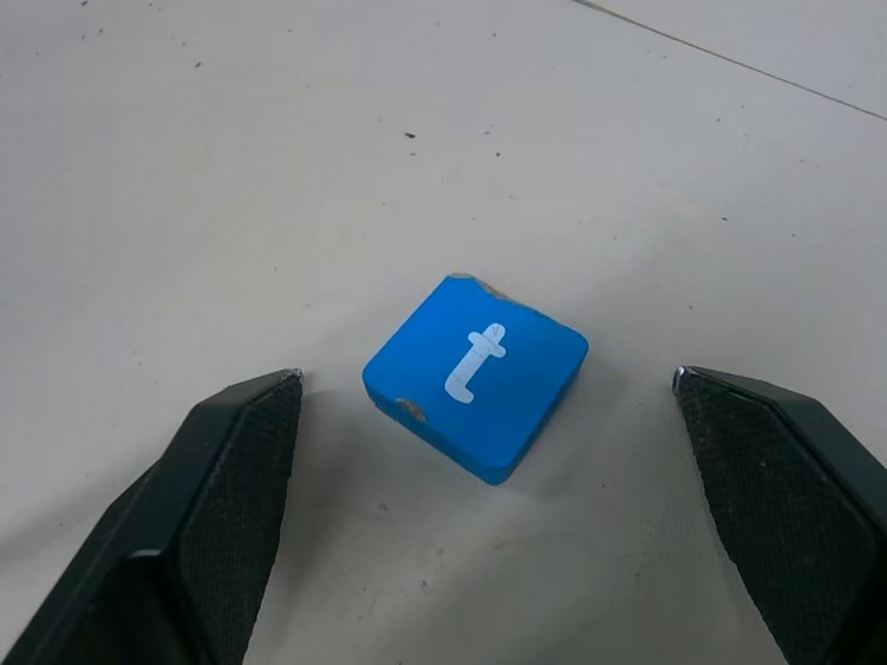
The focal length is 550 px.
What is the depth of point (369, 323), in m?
0.113
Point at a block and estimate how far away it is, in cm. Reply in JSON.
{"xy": [473, 374], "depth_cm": 9.2}
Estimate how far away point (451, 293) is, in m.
0.100
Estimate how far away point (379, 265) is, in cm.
11.9
